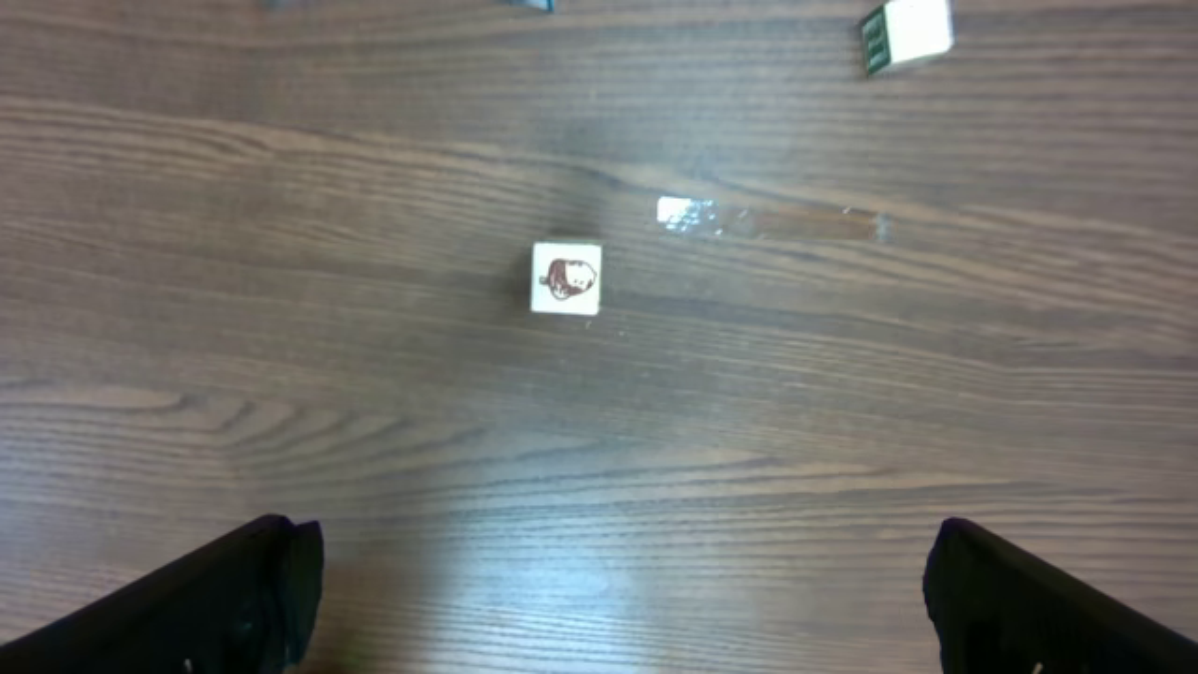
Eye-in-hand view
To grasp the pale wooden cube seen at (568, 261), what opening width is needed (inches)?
1.2
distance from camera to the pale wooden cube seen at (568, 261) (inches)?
10.4
